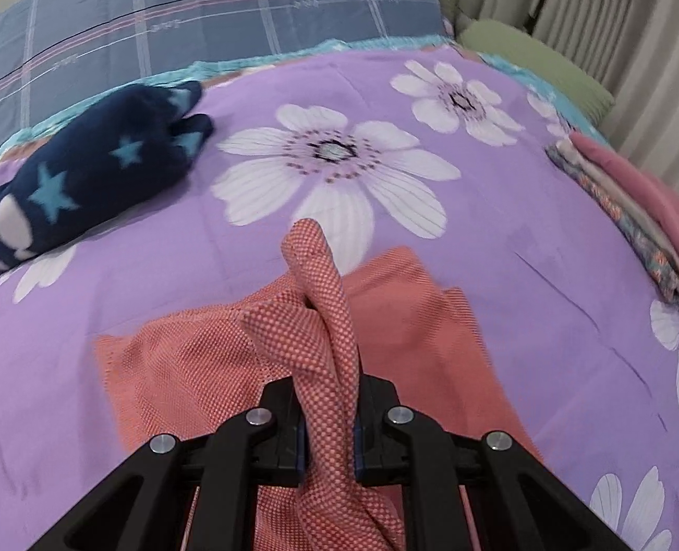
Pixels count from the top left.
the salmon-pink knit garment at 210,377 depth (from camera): 0.124 metres
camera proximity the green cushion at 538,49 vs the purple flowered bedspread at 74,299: The purple flowered bedspread
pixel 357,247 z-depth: 0.225 metres
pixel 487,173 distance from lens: 0.325 metres
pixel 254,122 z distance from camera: 0.338 metres
